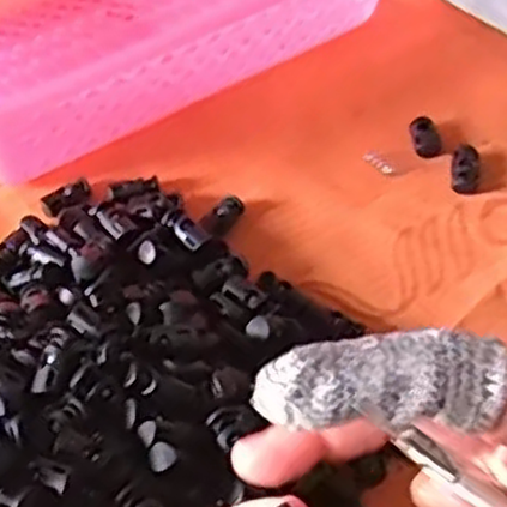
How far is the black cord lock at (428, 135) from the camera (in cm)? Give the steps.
Edge pixels: (426, 116), (426, 159)
True size ≈ 2.3 cm
Size in the image = 159 - 116 = 43 px
Focal length ≈ 880 px
Depth = focal length · true size / size in the image = 880 · 2.3 / 43 = 47.1 cm
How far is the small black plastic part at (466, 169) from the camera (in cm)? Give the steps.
Edge pixels: (465, 143), (465, 195)
True size ≈ 2.7 cm
Size in the image = 195 - 143 = 52 px
Depth = focal length · true size / size in the image = 880 · 2.7 / 52 = 45.7 cm
